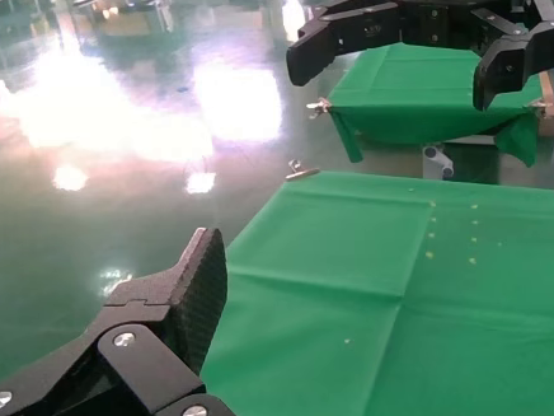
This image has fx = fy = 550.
i need the depth for the spot at pixel 132,103 3.61 m
Is it the case that the spot at pixel 378,293 is closer to the camera than the spot at pixel 57,164? Return a boolean. true
Now find how far the spot at pixel 37,117 is from the spot at pixel 253,387. 3.25 m
Let me know the depth of the spot at pixel 301,152. 2.86 m
which is nearer, the spot at pixel 83,141 or the spot at pixel 253,387 the spot at pixel 253,387
What distance separates the spot at pixel 37,117 from the camera? 3.55 m
